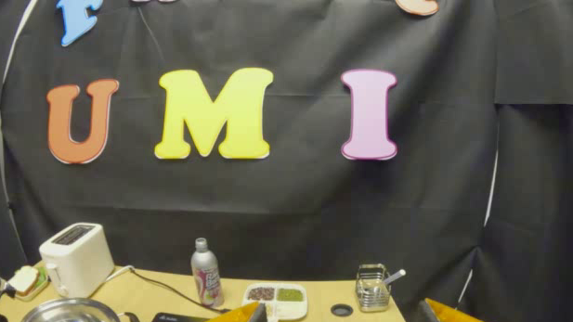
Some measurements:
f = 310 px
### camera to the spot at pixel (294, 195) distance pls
87.7 cm.

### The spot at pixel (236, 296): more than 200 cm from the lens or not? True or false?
False.

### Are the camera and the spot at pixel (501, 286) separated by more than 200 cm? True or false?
False.

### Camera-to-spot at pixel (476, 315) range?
72.8 cm.

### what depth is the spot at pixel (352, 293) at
68.8 cm.

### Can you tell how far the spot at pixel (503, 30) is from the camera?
71.5 cm.

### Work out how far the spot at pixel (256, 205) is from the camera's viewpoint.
88.6 cm.

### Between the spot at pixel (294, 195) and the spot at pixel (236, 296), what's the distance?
36.8 cm.

